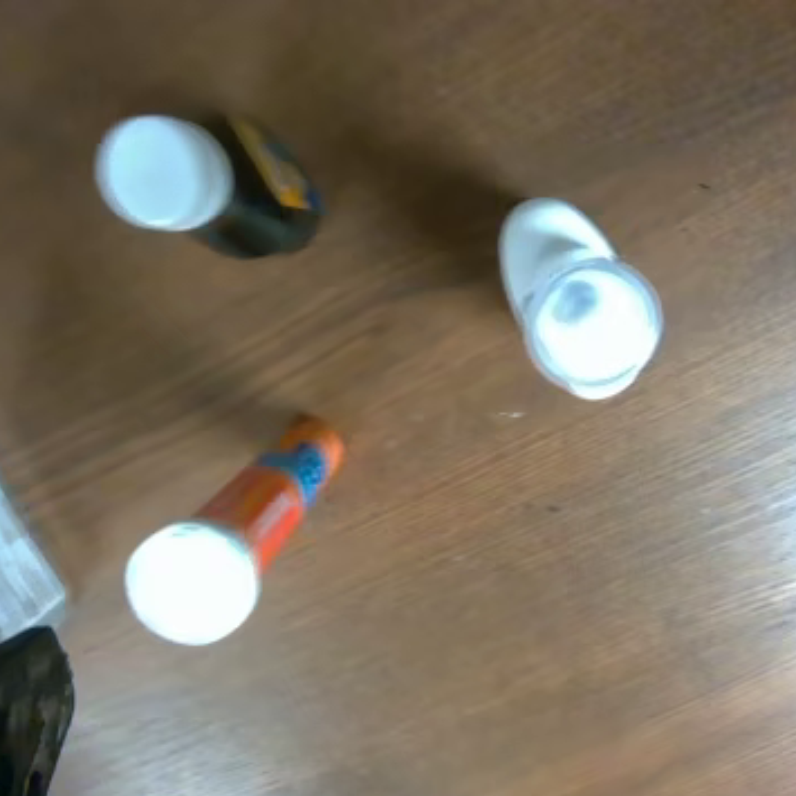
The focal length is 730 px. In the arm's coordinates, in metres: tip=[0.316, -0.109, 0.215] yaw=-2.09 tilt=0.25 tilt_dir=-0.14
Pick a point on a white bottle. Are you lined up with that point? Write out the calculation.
White bottle: pixel (581, 294)
Spot straight below the gripper: (469, 382)
Error right in the image: about 0.030 m
Error up in the image: about 0.045 m
Image right, in the arm's axes = (cos(yaw), sin(yaw)) = (cos(-2.09), sin(-2.09)) = (-0.496, -0.868)
Image up, in the arm's axes = (-sin(yaw), cos(yaw)) = (0.868, -0.496)
Move = error right * image right + error up * image up = 0.030 * (-0.496, -0.868) + 0.045 * (0.868, -0.496) = (0.024, -0.048) m
Goal = tip + move = (0.316, -0.109) + (0.024, -0.048) = (0.340, -0.157) m
Length of the move = sqrt(0.024^2 + (-0.048)^2) = 0.054 m
Lined up (within 0.02 m)? 0.054 >= 0.02, so no
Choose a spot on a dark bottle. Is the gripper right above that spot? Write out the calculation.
Dark bottle: pixel (202, 178)
Spot straight below the gripper: (469, 382)
Error right in the image: about -0.071 m
Error up in the image: about 0.074 m
Image right, in the arm's axes = (cos(yaw), sin(yaw)) = (cos(-2.09), sin(-2.09)) = (-0.496, -0.868)
Image up, in the arm's axes = (-sin(yaw), cos(yaw)) = (0.868, -0.496)
Move = error right * image right + error up * image up = -0.071 * (-0.496, -0.868) + 0.074 * (0.868, -0.496) = (0.099, 0.025) m
Goal = tip + move = (0.316, -0.109) + (0.099, 0.025) = (0.415, -0.084) m
Length of the move = sqrt(0.099^2 + 0.025^2) = 0.102 m
Lined up (within 0.02 m)? 0.102 >= 0.02, so no
